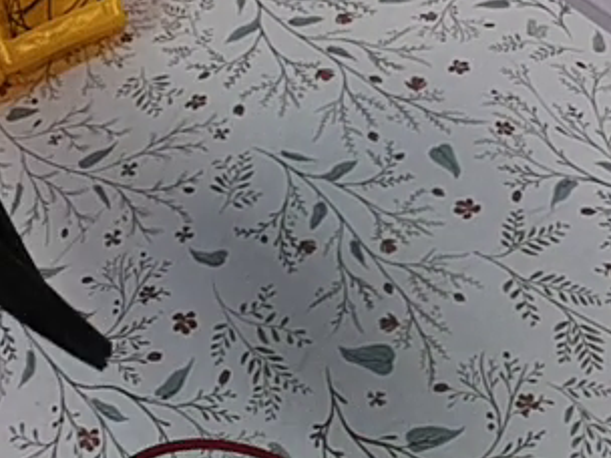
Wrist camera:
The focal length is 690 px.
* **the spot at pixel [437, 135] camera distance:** 492mm
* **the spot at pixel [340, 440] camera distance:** 374mm
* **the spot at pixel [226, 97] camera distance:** 545mm
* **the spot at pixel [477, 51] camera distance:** 542mm
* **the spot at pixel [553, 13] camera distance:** 562mm
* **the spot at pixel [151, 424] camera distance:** 395mm
